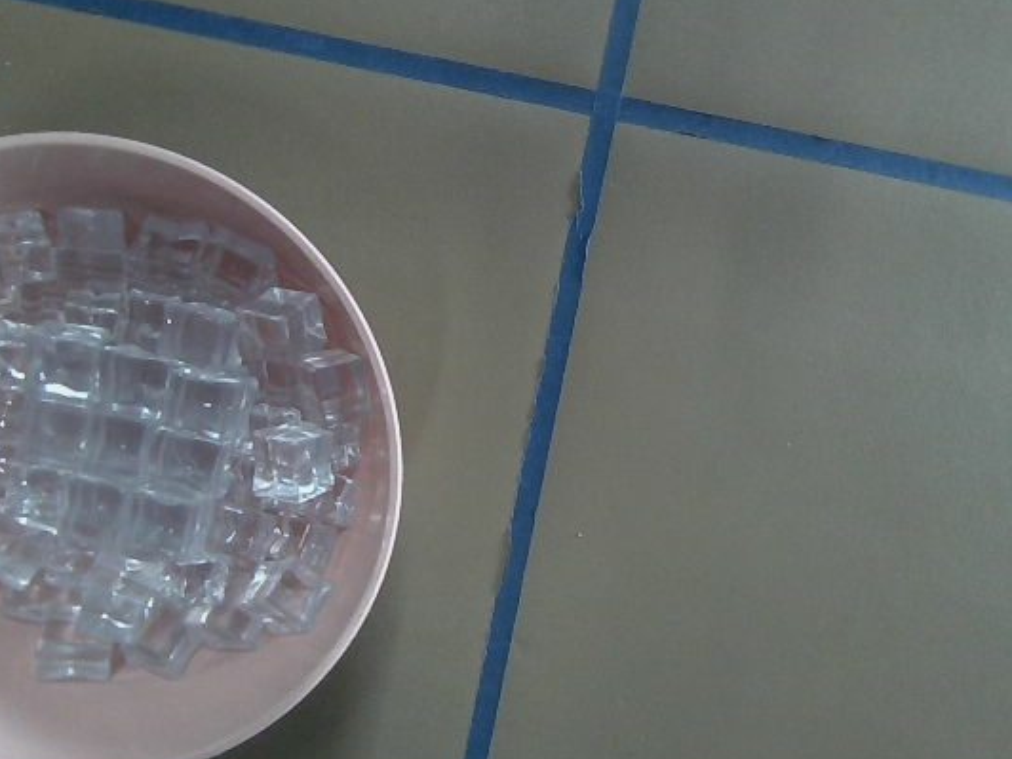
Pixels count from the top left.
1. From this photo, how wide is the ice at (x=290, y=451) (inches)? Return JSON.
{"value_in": 1.0}
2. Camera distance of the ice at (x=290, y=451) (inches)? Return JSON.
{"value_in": 12.5}
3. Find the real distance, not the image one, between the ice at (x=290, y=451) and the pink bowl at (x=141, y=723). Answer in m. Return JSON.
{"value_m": 0.107}
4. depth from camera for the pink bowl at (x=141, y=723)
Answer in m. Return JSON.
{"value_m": 0.307}
